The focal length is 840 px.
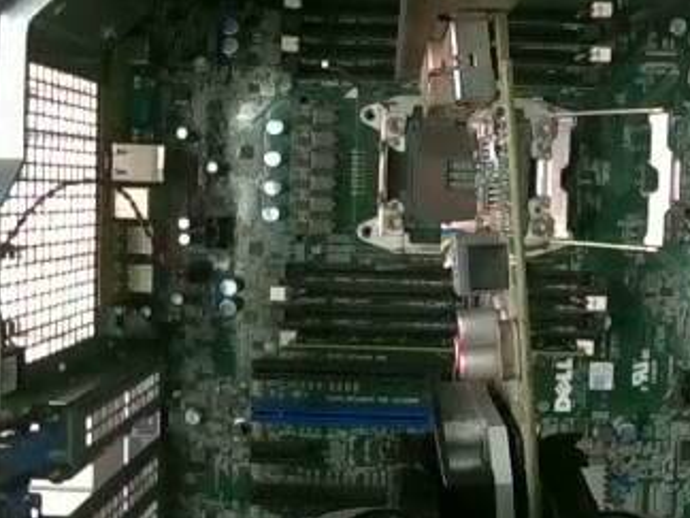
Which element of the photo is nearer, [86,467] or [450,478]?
[450,478]

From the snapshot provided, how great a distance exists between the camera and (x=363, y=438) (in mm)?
415

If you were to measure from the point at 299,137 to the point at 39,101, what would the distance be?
0.404 feet

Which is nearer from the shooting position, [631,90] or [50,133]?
[50,133]

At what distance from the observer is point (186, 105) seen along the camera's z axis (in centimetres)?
41.2

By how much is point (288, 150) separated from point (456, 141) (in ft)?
0.265

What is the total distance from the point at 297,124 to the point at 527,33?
4.66 inches

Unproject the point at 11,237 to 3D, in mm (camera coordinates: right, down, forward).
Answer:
(-114, -8, 301)

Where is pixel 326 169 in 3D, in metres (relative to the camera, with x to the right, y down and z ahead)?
(-0.008, -0.043, 0.404)

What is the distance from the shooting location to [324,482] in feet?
1.372

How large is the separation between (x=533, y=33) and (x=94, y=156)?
0.207 meters

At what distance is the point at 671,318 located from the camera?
0.393 m

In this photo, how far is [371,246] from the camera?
40.6 cm

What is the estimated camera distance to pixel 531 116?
39.1 centimetres

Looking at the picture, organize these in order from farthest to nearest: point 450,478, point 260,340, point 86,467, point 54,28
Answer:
point 260,340 > point 86,467 > point 54,28 > point 450,478

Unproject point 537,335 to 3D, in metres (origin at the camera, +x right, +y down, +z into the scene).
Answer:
(0.093, 0.037, 0.397)

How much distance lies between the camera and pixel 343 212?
0.407m

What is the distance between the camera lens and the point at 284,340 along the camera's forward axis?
396mm

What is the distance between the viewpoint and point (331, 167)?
40.0 centimetres

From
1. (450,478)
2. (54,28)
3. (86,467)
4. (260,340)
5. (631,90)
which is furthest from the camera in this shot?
(260,340)

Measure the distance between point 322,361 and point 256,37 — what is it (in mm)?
159

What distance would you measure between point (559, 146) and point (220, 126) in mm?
162

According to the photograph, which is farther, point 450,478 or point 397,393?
point 397,393
